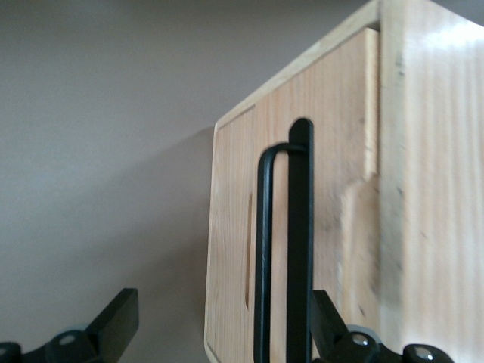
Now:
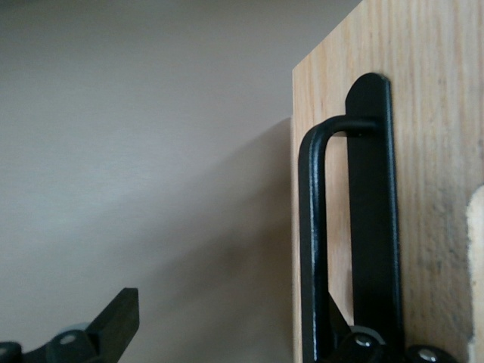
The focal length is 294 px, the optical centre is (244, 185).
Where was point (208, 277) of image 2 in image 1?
[128, 262]
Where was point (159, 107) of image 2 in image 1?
[90, 106]
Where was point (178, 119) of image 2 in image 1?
[108, 118]
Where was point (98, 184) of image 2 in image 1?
[24, 172]
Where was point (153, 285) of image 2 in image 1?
[73, 268]
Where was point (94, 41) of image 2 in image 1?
[28, 39]
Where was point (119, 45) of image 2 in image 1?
[54, 46]
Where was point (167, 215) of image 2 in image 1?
[92, 204]
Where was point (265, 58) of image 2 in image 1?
[193, 73]
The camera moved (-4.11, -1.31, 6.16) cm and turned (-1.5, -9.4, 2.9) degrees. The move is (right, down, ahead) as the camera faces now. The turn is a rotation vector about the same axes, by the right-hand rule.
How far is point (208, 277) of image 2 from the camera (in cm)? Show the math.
Match in image 1: (128, 262)
Lens distortion: small
With the camera's turn undone = (128, 262) rotated by (1.5, 9.4, -2.9) degrees = (185, 255)
Disparity in x = 185 - 208 = -23 px
Pixels from centre = 185 - 244 = -59 px
Depth = (focal length * move right - pixels from centre * move ahead) / disparity = (294 * (-4.11) - (-59) * 6.16) / (-23) = (-1208.34 - (-363.44)) / (-23) = -844.9 / (-23) = 36.7 cm
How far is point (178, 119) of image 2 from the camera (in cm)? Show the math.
Match in image 1: (108, 118)
Lens distortion: small
With the camera's turn undone = (108, 118) rotated by (1.5, 9.4, -2.9) degrees = (159, 120)
Disparity in x = 159 - 178 = -19 px
Pixels from centre = 159 - 244 = -85 px
Depth = (focal length * move right - pixels from centre * move ahead) / disparity = (294 * (-4.11) - (-85) * 6.16) / (-19) = (-1208.34 - (-523.6)) / (-19) = -684.74 / (-19) = 36.0 cm
